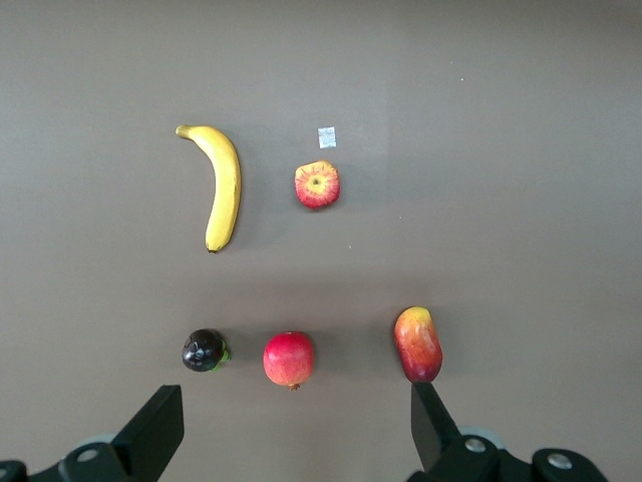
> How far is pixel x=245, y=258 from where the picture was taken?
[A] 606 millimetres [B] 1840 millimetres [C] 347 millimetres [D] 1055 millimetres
[A] 606 millimetres
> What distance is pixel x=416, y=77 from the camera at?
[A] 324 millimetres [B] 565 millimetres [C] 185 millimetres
[B] 565 millimetres
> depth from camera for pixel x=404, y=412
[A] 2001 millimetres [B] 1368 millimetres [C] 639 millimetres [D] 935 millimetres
[C] 639 millimetres
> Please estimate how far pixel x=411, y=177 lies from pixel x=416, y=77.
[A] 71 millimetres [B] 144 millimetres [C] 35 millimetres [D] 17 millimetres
[B] 144 millimetres
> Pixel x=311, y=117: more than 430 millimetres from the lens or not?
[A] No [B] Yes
[B] Yes
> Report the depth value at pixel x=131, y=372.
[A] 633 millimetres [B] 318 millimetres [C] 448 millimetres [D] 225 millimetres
[A] 633 millimetres
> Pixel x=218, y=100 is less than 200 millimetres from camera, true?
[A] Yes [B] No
[B] No
